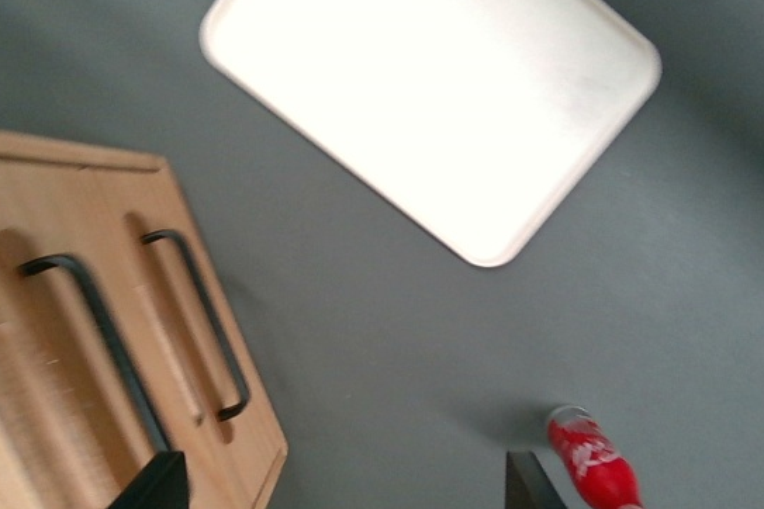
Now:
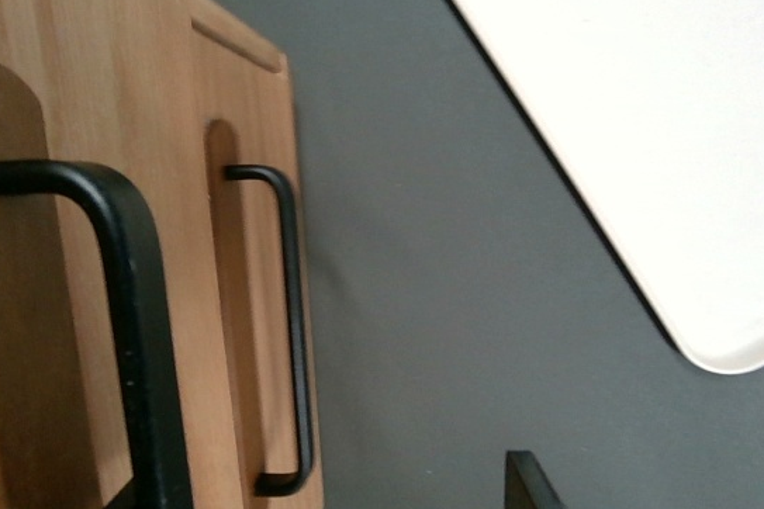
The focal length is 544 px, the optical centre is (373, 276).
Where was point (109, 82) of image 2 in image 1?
[70, 213]
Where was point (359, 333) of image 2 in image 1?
[270, 319]
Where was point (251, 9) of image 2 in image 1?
[131, 133]
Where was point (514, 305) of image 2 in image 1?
[360, 267]
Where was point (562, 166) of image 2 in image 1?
[357, 172]
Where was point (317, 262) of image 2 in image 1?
[227, 281]
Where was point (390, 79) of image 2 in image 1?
[234, 151]
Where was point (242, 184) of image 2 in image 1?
[155, 244]
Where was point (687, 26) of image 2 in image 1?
[398, 67]
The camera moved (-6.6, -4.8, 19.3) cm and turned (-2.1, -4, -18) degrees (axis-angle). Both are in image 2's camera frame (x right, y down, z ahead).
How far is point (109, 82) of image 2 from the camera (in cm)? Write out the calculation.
In image 1: (70, 213)
Lens distortion: small
Corrected for the turn = (70, 213) rotated by (2.1, 4, 18) degrees = (151, 113)
Disparity in x = 151 - 109 = 42 px
Pixels from centre = 151 - 373 = -222 px
Depth = (focal length * move right - pixels from centre * move ahead) / disparity = (544 * (-6.6) - (-222) * 19.3) / 42 = (-3590.4 - (-4284.6)) / 42 = 694.2 / 42 = 16.5 cm
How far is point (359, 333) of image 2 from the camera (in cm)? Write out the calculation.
In image 1: (270, 319)
Lens distortion: small
Corrected for the turn = (270, 319) rotated by (2.1, 4, 18) degrees = (303, 271)
Disparity in y = 271 - 333 = -62 px
Pixels from centre = 271 - 276 = -5 px
Depth = (focal length * move down - pixels from centre * move ahead) / disparity = (544 * (-4.8) - (-5) * 19.3) / (-62) = (-2611.2 - (-96.5)) / (-62) = -2514.7 / (-62) = 40.6 cm
